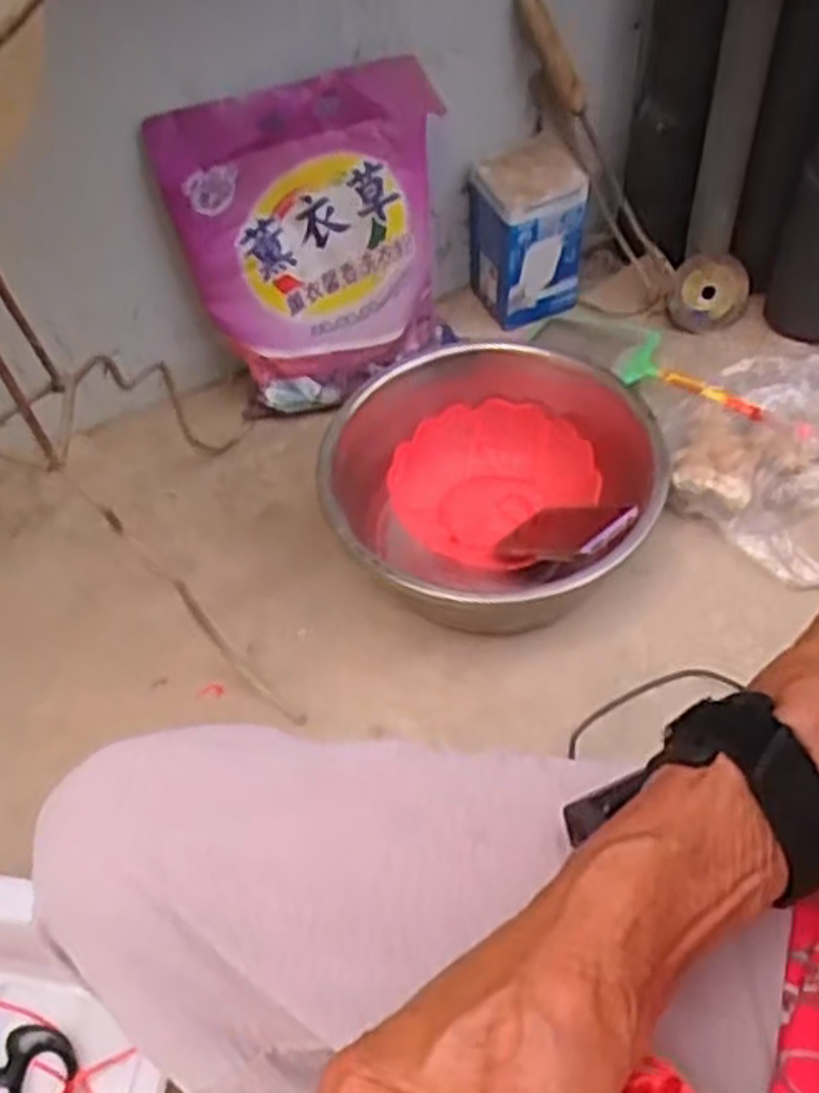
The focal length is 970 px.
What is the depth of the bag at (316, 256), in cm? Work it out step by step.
Opposite edges: (259, 90), (339, 405)
True size ≈ 33.5 cm
Size in the image = sqrt((339 - 259)^2 + (405 - 90)^2) = 325 px
Depth = focal length * true size / size in the image = 970 * 33.5 / 325 = 100.0 cm
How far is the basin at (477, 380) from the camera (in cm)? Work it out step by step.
Opposite edges: (315, 479), (669, 479)
True size ≈ 34.1 cm
Size in the image = 669 - 315 = 354 px
Depth = focal length * true size / size in the image = 970 * 34.1 / 354 = 93.4 cm
